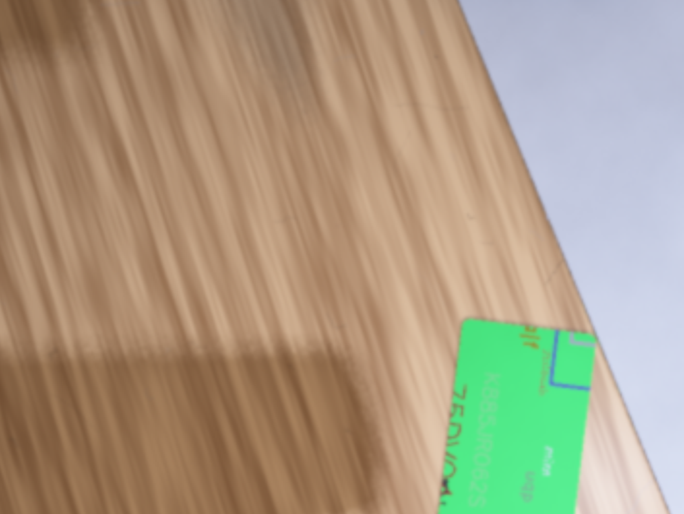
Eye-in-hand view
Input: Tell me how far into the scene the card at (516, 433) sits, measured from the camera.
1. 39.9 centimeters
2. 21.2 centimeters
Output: 2
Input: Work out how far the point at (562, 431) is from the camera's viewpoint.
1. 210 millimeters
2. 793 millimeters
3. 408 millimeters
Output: 1
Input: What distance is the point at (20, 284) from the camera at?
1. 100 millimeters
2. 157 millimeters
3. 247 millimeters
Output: 3
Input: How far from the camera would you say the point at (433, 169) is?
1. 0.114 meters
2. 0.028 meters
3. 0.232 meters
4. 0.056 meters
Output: 3
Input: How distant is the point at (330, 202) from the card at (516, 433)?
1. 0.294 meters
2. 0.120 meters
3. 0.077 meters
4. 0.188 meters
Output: 2
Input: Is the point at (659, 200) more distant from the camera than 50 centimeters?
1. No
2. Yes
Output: 1
